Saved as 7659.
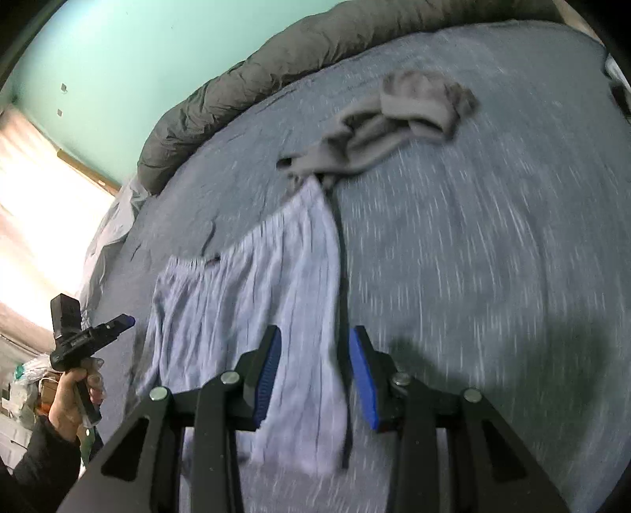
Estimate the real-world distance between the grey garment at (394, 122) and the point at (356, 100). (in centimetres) around 14.3 centimeters
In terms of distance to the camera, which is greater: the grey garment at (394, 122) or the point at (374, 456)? the grey garment at (394, 122)
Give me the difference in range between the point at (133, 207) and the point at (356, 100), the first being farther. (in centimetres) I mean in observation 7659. around 65.9 centimeters
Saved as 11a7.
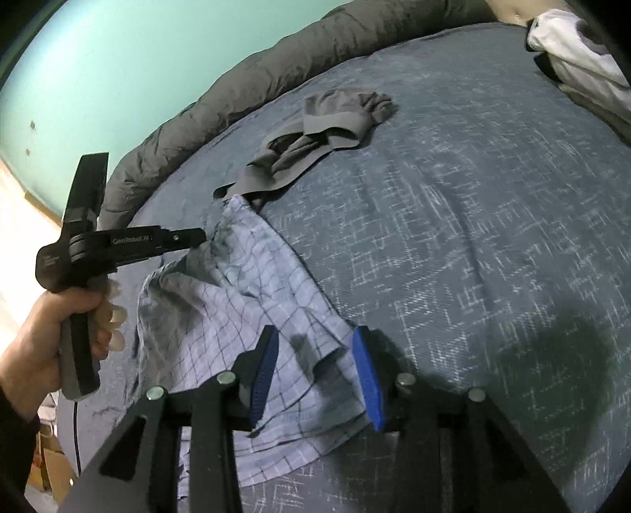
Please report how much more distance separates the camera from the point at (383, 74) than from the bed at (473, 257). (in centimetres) around 19.9 centimeters
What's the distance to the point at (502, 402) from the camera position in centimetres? around 7.0 centimeters
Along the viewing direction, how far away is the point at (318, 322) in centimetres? around 13.8 centimeters
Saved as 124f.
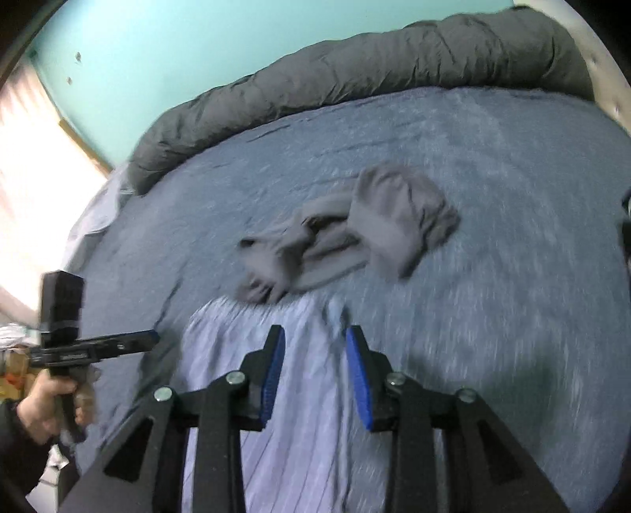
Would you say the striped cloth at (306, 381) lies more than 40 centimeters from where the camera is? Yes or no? no
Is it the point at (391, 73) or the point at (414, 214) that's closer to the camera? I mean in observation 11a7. the point at (414, 214)
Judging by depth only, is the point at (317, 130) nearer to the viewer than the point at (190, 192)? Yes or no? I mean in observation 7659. yes
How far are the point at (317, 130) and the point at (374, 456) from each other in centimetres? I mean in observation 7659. around 35.2 centimeters
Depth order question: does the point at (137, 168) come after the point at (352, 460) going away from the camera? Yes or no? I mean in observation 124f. yes
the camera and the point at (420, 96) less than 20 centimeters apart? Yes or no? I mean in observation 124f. no
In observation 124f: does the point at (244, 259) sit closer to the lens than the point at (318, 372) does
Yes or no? no
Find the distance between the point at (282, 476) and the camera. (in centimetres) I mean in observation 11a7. around 10.4 centimeters
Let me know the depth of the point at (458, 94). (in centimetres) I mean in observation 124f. around 31.9 centimeters
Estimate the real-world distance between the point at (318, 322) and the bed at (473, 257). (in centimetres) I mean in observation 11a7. around 9.6 centimeters
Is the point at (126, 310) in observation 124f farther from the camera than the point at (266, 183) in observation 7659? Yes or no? yes
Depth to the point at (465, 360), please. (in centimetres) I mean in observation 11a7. around 9.2 centimeters
